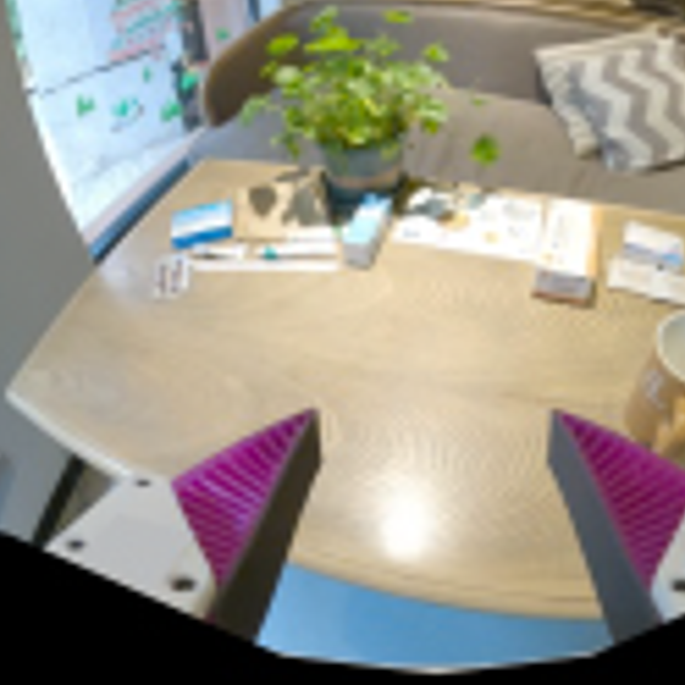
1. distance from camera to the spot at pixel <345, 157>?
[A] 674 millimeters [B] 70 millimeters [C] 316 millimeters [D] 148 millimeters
[A]
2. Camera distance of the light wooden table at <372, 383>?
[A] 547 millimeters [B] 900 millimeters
[A]
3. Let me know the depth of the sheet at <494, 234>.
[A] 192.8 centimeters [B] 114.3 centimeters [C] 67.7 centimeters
[C]
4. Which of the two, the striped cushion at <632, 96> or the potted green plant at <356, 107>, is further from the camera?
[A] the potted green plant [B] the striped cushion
[B]
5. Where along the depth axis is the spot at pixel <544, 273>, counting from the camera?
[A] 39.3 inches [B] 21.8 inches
[B]
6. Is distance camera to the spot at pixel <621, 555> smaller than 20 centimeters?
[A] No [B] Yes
[B]
